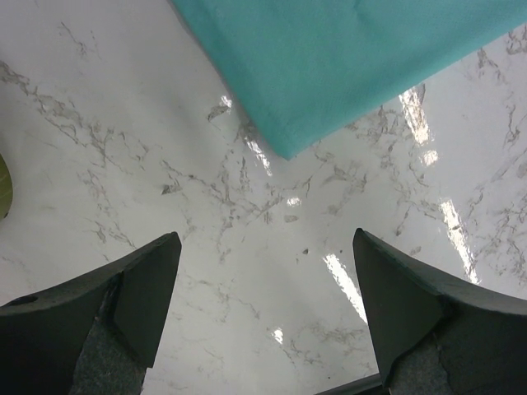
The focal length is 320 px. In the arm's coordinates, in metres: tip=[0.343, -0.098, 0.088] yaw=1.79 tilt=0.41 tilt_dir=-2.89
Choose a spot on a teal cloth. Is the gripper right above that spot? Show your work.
Teal cloth: at (308, 65)
Going straight down, the gripper lands at: (267, 173)
Error right in the picture ≈ 0.023 m
Error up in the picture ≈ 0.069 m
Picture right, in the arm's axes = (cos(yaw), sin(yaw)) = (cos(1.79), sin(1.79)) = (-0.217, 0.976)
Picture up, in the arm's axes = (-sin(yaw), cos(yaw)) = (-0.976, -0.217)
Move = error right × picture right + error up × picture up = 0.023 × (-0.217, 0.976) + 0.069 × (-0.976, -0.217) = (-0.072, 0.007) m
Target = tip + move = (0.343, -0.098) + (-0.072, 0.007) = (0.271, -0.091) m
Length of the move = √((-0.072)² + 0.007²) = 0.072 m
Lined up (within 0.02 m)? 0.072 ≥ 0.02, so no
